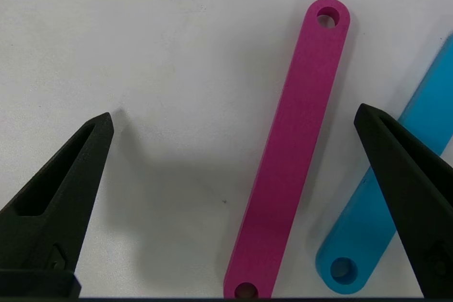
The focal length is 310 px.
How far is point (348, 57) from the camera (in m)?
0.130
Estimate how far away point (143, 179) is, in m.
0.131
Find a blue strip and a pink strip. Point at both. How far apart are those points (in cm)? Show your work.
Blue strip: at (355, 243), depth ≈ 11.4 cm
Pink strip: at (252, 269), depth ≈ 11.6 cm
Offset in the image plane ≈ 3.9 cm
Depth offset = 11.6 − 11.4 = 0.2 cm
Total distance = √(offset in the image plane² + depth offset²) = √(3.9² + 0.2²) = 3.9 cm
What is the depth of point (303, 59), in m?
0.123
